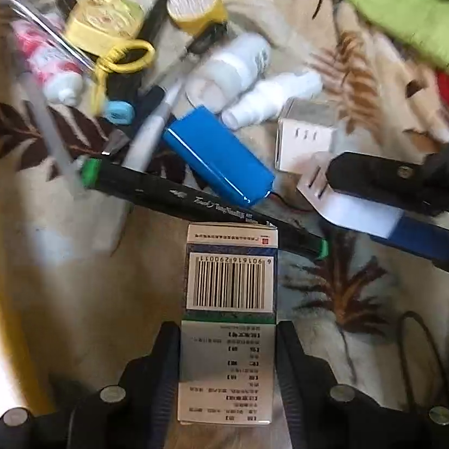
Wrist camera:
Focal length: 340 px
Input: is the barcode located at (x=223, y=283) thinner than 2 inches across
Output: yep
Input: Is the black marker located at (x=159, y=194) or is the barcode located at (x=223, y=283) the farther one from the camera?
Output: the black marker
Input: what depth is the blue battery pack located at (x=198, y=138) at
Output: 17.9 centimeters
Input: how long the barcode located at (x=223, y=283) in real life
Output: 3.0 centimeters
